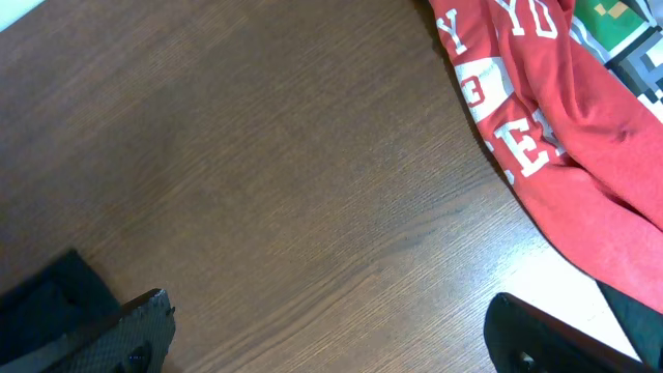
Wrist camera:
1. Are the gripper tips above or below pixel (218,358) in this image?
above
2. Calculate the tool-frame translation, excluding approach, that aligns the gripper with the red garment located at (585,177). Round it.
right 9 in and down 2 in
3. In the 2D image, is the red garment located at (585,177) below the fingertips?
no
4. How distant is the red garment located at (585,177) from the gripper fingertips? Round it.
12 in
